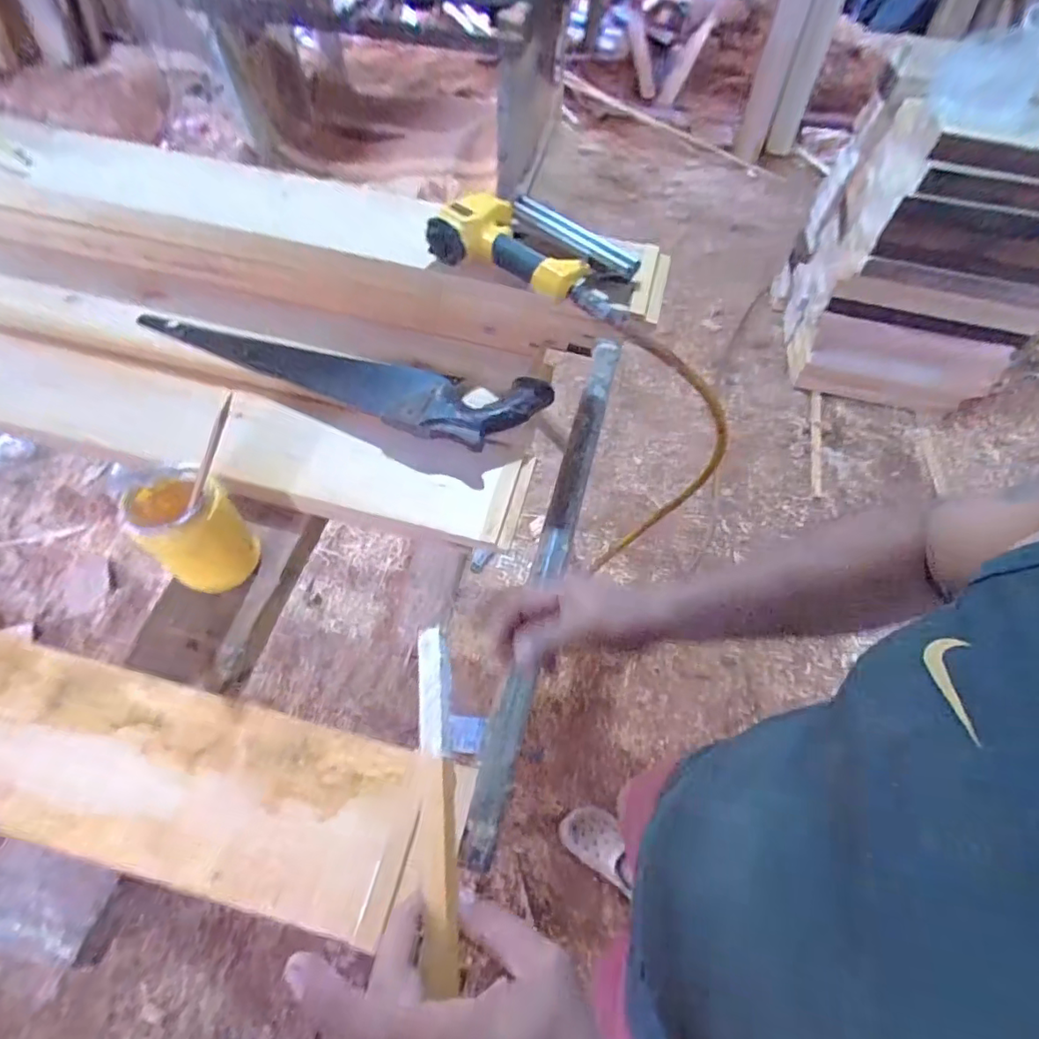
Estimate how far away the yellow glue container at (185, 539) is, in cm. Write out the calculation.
Edge pixels: (150, 475), (231, 590)
Physical span across the line of sight ≈ 16.1 cm
Span in the image = sqrt((231 - 150)^2 + (590 - 475)^2) = 141 px
Focal length ≈ 550 px
Depth = focal length * physical span / span in the image = 550 * 16.1 / 141 = 62.8 cm
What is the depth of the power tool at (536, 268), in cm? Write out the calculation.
Edge pixels: (437, 213), (633, 282)
Physical span across the line of sight ≈ 26.9 cm
Span in the image = sqrt((633 - 437)^2 + (282 - 213)^2) = 208 px
Depth = focal length * physical span / span in the image = 550 * 26.9 / 208 = 71.1 cm
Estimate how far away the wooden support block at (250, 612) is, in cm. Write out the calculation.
Edge pixels: (269, 505), (179, 683)
Physical span across the line of sight ≈ 25.2 cm
Span in the image = sqrt((269 - 179)^2 + (683 - 505)^2) = 199 px
Depth = focal length * physical span / span in the image = 550 * 25.2 / 199 = 69.6 cm
